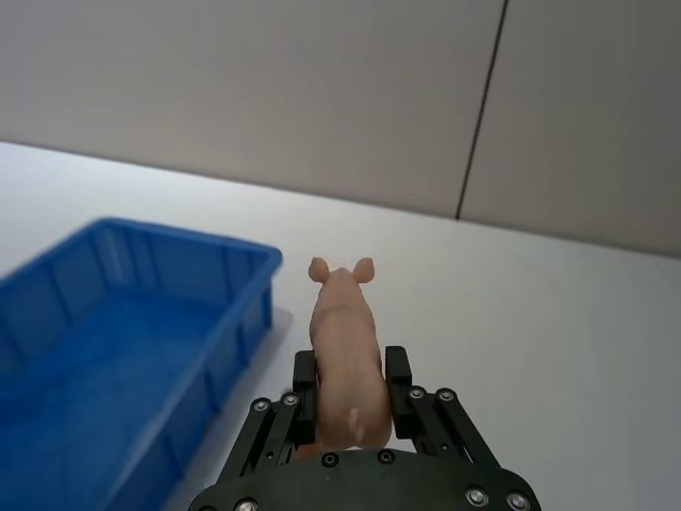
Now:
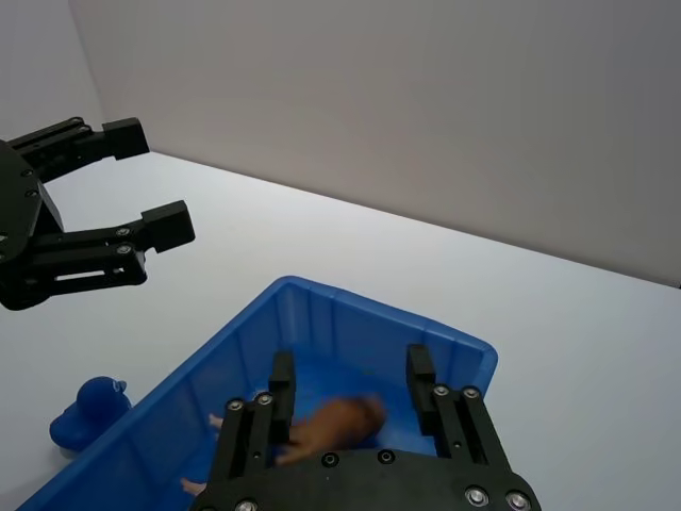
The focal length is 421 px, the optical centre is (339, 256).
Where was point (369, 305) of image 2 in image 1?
[179, 233]
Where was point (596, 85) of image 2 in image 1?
[366, 57]
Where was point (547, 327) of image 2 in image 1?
[348, 252]
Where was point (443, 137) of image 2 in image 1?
[259, 107]
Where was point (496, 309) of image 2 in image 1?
[309, 244]
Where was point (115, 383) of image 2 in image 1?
out of view
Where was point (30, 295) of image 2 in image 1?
out of view
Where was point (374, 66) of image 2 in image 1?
[189, 43]
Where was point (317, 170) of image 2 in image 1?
[153, 147]
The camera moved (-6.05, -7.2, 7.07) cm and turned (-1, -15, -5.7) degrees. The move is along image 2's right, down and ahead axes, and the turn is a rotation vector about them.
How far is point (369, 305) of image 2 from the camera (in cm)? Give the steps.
Match in image 1: (179, 233)
Lens distortion: small
Without the rotation = (179, 233) rotated by (1, 15, 5.7) degrees = (299, 218)
Shift in y = 218 - 305 = -87 px
Pixels from centre = 218 - 256 = -38 px
Depth = (focal length * move down - pixels from centre * move ahead) / shift = (421 * (-7.2) - (-38) * 7.07) / (-87) = (-3031.2 - (-268.66)) / (-87) = -2762.54 / (-87) = 31.8 cm
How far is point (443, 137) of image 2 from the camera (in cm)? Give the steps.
Match in image 1: (259, 107)
Lens distortion: small
Without the rotation = (259, 107) rotated by (1, 15, 5.7) degrees = (385, 99)
Shift in x = 385 - 443 = -58 px
Pixels from centre = 385 - 339 = 46 px
Depth = (focal length * move right - pixels from centre * move ahead) / shift = (421 * (-6.05) - 46 * 7.07) / (-58) = (-2547.05 - 325.22) / (-58) = -2872.27 / (-58) = 49.5 cm
